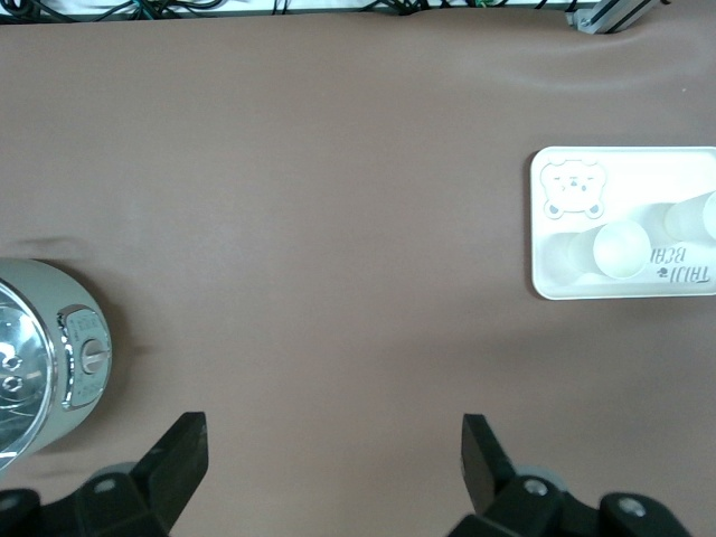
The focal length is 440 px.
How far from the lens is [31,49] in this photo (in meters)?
0.584

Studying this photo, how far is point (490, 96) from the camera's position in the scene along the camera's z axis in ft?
2.059

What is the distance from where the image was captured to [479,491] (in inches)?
5.03

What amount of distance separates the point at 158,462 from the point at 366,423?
1.749ft

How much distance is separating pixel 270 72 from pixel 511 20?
0.360 metres

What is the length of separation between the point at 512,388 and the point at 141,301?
544mm

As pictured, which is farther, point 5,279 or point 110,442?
point 110,442

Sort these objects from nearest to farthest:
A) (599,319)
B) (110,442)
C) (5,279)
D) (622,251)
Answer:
(5,279) → (622,251) → (110,442) → (599,319)

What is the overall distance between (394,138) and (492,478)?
0.562 m

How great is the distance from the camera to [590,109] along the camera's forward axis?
2.093 feet

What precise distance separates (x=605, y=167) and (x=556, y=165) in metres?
0.077

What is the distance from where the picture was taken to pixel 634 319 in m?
0.646

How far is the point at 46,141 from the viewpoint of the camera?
0.586 m

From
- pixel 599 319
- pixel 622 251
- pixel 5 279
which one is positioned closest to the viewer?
pixel 5 279

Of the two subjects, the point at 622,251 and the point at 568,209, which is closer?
the point at 622,251

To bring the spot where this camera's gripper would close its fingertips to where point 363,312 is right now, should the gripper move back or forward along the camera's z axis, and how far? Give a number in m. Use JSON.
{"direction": "forward", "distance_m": 0.454}

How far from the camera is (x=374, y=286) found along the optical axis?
0.619 meters

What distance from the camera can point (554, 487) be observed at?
10.6 centimetres

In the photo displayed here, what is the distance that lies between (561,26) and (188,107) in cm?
55.3

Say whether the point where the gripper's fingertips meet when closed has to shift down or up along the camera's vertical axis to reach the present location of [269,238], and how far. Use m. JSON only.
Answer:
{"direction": "up", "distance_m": 0.111}

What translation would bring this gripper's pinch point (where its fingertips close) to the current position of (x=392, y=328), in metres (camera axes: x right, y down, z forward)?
(0.054, 0.016, 0.457)

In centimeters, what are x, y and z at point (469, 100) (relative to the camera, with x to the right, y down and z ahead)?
(15.6, -25.1, 62.5)

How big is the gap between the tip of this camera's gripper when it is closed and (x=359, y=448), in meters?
0.493

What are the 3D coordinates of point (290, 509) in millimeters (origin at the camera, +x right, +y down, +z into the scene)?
(-102, 337, 614)

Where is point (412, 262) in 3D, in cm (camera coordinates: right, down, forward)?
(7.2, -1.6, 62.2)

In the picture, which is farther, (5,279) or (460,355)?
(460,355)

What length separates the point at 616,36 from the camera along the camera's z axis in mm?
640
